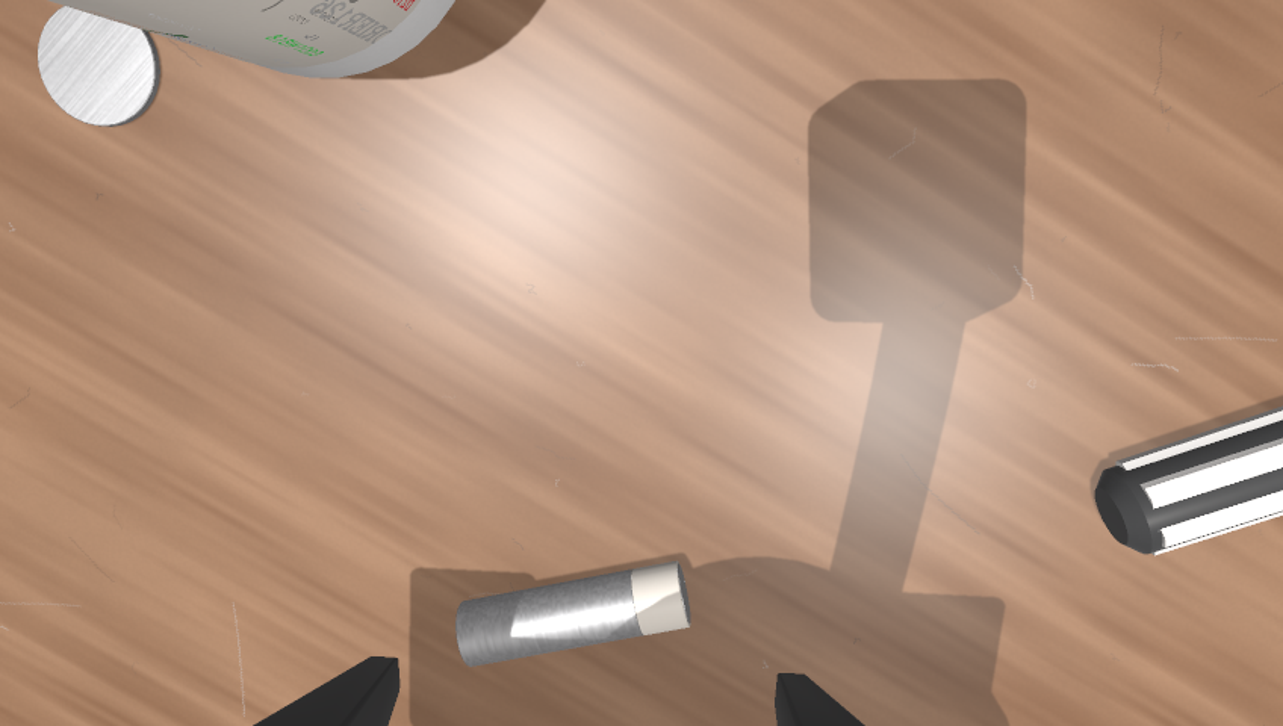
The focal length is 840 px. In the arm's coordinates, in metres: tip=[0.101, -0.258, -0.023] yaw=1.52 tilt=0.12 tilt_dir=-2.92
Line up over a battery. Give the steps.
Battery: pixel (572, 614)
Where the gripper would land: (597, 628)
Offset right in the picture ≈ -0.005 m
Offset up in the picture ≈ 0.003 m
Picture right, in the arm's axes = (cos(yaw), sin(yaw)) = (cos(1.52), sin(1.52)) = (0.051, 0.999)
Picture up, in the arm's axes = (-sin(yaw), cos(yaw)) = (-0.999, 0.051)
Move = offset right * picture right + offset up * picture up = -0.005 * (0.051, 0.999) + 0.003 * (-0.999, 0.051) = (-0.003, -0.005) m
Target = tip + move = (0.101, -0.258) + (-0.003, -0.005) = (0.098, -0.263) m
Distance to move = sqrt((-0.003)^2 + (-0.005)^2) = 0.006 m
Lined up already (within 0.02 m)? 0.006 < 0.02, so yes
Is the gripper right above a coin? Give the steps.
Coin: pixel (97, 67)
Where the gripper would land: (597, 628)
Offset right in the picture ≈ -0.107 m
Offset up in the picture ≈ 0.113 m
Picture right, in the arm's axes = (cos(yaw), sin(yaw)) = (cos(1.52), sin(1.52)) = (0.051, 0.999)
Picture up, in the arm's axes = (-sin(yaw), cos(yaw)) = (-0.999, 0.051)
Move = offset right * picture right + offset up * picture up = -0.107 * (0.051, 0.999) + 0.113 * (-0.999, 0.051) = (-0.118, -0.101) m
Target = tip + move = (0.101, -0.258) + (-0.118, -0.101) = (-0.017, -0.359) m
Distance to move = sqrt((-0.118)^2 + (-0.101)^2) = 0.155 m
Lined up (within 0.02 m)? 0.155 >= 0.02, so no
